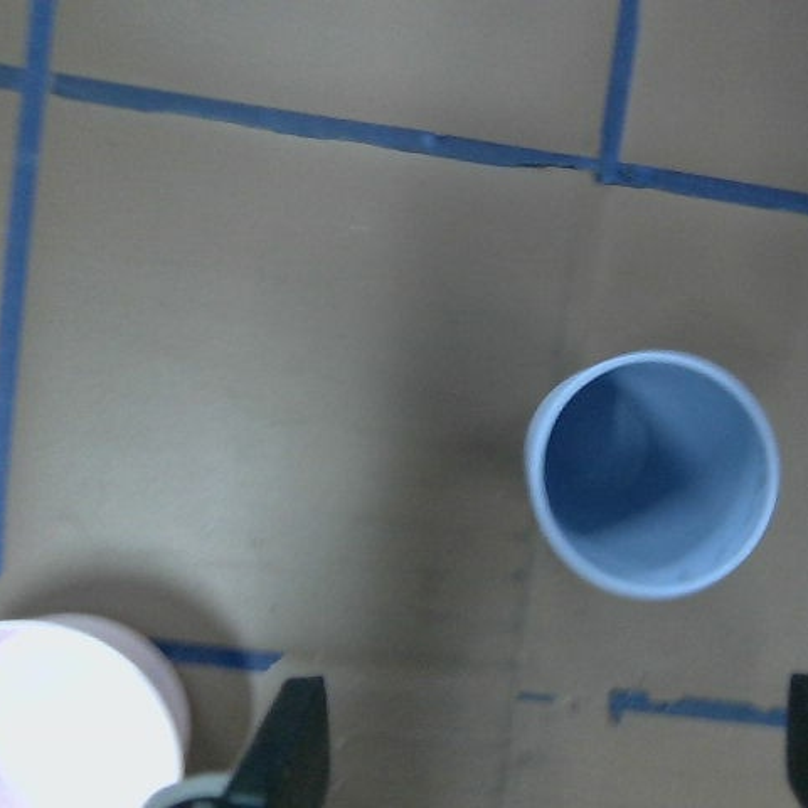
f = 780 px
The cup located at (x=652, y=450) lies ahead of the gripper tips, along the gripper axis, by 190 mm.
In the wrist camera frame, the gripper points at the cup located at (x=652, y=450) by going up.
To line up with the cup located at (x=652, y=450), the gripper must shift right.
